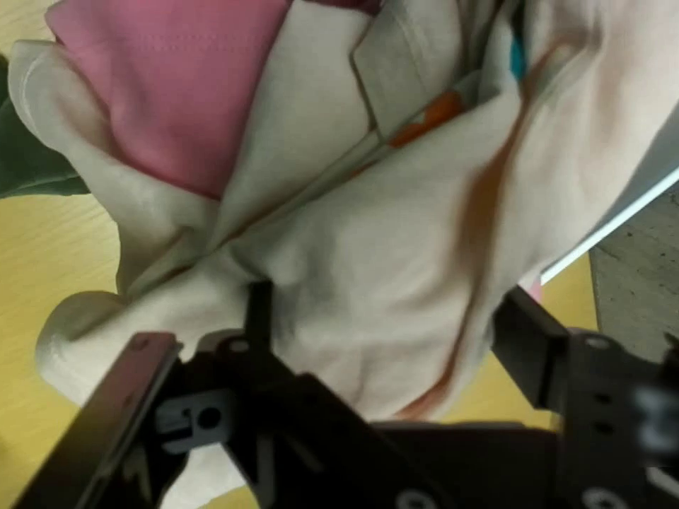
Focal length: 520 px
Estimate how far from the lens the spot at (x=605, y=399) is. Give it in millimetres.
93 mm
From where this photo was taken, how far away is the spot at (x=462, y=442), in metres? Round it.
0.09 m
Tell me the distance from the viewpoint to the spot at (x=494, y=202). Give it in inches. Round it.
6 in
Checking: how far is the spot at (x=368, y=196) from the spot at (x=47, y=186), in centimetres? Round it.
31 cm
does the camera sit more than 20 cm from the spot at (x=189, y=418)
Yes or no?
no
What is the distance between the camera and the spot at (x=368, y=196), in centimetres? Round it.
15 cm
